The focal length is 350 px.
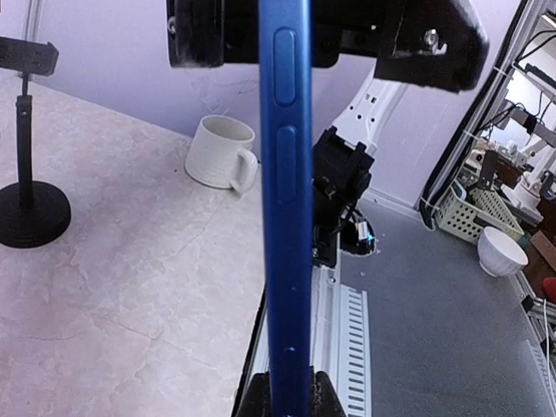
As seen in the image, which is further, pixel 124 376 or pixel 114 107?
pixel 114 107

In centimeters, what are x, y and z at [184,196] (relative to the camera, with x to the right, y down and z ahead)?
(-13.5, -1.7, 50.2)

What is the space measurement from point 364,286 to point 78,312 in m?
0.358

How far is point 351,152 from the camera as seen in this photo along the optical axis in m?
0.460

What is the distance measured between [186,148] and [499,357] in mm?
629

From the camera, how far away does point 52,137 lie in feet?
1.644

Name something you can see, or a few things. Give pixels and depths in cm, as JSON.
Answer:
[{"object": "empty black phone stand", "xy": [25, 211], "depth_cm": 34.3}]

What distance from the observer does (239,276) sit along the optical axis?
0.414 m

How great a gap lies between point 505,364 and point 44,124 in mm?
855

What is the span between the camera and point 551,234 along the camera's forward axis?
290.7cm

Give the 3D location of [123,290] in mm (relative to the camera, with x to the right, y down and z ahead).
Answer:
(-159, 84, 335)

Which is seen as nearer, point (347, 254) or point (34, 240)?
point (34, 240)

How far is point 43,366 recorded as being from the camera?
0.234m

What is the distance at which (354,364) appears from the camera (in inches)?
13.98

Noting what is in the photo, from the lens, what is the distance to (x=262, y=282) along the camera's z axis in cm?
41.9

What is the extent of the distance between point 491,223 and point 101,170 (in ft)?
2.429

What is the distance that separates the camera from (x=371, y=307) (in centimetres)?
44.0

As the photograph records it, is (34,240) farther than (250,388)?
Yes
